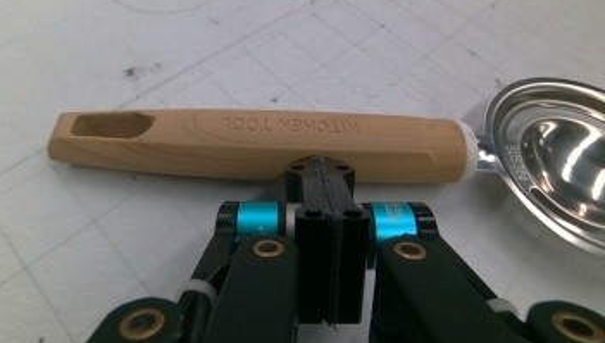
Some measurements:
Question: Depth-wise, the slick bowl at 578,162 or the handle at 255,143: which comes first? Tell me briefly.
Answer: The handle is closer to the camera.

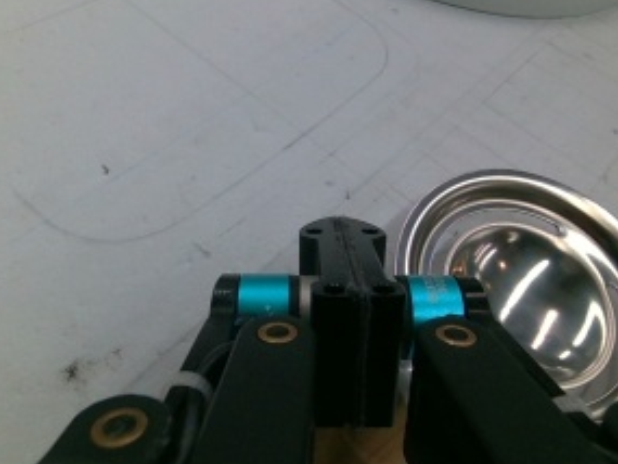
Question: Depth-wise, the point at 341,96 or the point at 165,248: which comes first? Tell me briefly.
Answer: The point at 165,248 is closer to the camera.

